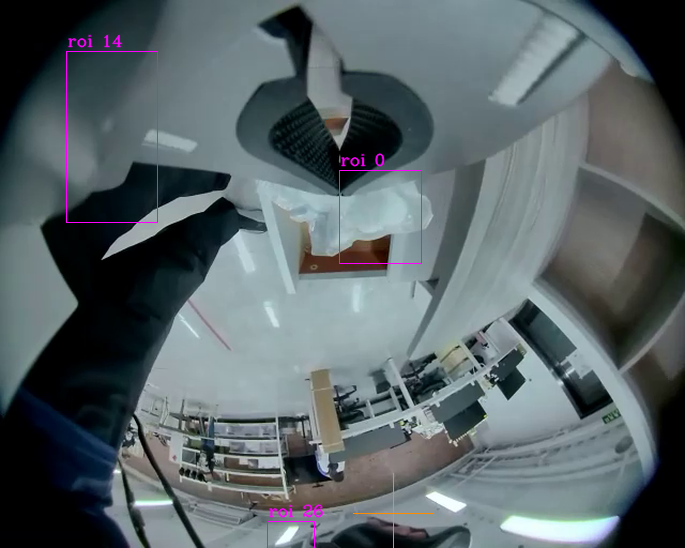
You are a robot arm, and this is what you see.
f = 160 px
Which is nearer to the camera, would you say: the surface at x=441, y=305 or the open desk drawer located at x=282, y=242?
the surface at x=441, y=305
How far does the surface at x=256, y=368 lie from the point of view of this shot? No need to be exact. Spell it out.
one hundred forty-five centimetres
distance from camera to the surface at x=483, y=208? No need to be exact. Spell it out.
eight centimetres
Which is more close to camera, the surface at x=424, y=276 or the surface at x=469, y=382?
the surface at x=424, y=276
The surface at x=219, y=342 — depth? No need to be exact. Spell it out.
one hundred fourteen centimetres
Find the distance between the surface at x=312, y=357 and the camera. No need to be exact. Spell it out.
one hundred fifty-one centimetres
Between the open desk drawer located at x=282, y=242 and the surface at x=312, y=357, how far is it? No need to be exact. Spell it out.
one hundred sixty-two centimetres
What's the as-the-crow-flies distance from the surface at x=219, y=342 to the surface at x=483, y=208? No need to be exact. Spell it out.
one hundred seventy centimetres
